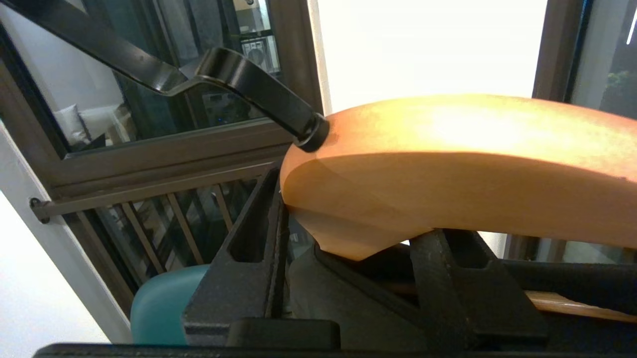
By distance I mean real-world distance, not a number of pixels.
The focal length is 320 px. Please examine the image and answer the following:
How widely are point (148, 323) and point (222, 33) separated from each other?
855 millimetres

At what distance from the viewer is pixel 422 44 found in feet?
2.20

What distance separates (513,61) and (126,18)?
887 millimetres

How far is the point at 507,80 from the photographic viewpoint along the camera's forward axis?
2.199 feet

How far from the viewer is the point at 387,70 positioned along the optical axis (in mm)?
708

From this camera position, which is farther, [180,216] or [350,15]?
[180,216]

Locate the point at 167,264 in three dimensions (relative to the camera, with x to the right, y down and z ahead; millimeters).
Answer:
(-486, 262, 1033)

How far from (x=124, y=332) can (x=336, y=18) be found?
1199mm

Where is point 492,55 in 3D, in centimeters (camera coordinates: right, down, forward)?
(35.3, -25.9, 65.4)

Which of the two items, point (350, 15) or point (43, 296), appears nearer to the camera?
point (350, 15)

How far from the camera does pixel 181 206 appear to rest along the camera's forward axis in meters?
0.93

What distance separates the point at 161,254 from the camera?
101.1cm

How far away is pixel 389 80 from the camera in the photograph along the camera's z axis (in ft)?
2.36

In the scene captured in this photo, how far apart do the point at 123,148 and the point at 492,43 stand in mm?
918

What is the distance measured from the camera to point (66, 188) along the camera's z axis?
0.88m

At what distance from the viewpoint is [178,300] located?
38.40 inches

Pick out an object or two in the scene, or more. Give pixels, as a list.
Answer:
- wooden hanger [447,164]
